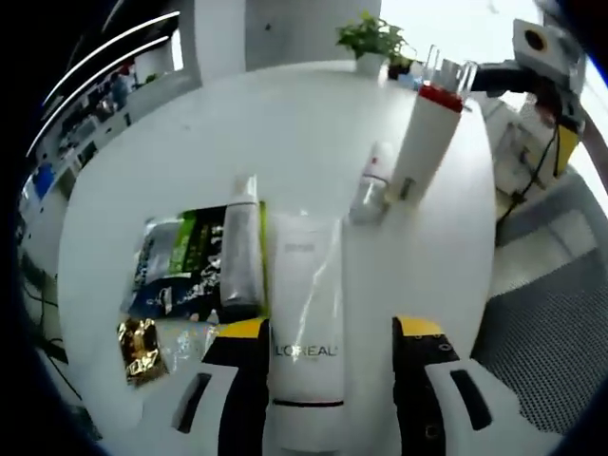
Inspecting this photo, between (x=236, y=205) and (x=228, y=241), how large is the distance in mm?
34

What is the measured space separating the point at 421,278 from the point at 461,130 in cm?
50.0

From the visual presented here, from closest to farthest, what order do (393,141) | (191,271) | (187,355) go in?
(187,355)
(191,271)
(393,141)

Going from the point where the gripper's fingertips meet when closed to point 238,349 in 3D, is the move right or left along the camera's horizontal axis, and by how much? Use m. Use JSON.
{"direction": "left", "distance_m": 0.036}

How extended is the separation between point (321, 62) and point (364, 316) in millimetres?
1499

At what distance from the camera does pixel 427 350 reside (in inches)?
2.83

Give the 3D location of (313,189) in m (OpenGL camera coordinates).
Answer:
(-0.011, 0.048, -0.212)

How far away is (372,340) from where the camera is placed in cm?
12.8

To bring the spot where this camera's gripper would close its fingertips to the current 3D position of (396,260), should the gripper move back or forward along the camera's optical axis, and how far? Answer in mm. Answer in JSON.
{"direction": "forward", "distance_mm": 43}

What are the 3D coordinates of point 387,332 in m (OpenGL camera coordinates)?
(0.047, -0.073, -0.131)

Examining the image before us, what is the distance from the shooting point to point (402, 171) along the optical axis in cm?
16.7

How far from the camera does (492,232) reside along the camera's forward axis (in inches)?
7.67

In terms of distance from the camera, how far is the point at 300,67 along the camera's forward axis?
78.4cm

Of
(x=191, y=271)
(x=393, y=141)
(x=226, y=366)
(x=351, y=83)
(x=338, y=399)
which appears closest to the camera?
(x=226, y=366)

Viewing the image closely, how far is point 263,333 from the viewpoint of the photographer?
93 millimetres

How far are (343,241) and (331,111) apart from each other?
313 mm

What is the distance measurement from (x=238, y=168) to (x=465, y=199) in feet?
1.008

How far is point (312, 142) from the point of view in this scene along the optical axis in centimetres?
27.2

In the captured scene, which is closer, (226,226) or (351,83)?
(226,226)

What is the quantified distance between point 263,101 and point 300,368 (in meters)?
0.521

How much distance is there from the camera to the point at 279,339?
0.104 meters

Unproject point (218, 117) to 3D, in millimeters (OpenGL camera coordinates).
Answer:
(-235, 259, -348)

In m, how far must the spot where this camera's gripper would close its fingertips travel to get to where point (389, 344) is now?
0.060

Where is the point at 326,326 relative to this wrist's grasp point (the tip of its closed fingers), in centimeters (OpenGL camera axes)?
(0.4, -0.4, 1.4)

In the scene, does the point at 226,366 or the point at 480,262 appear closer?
the point at 226,366

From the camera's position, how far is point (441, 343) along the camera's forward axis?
0.243 ft
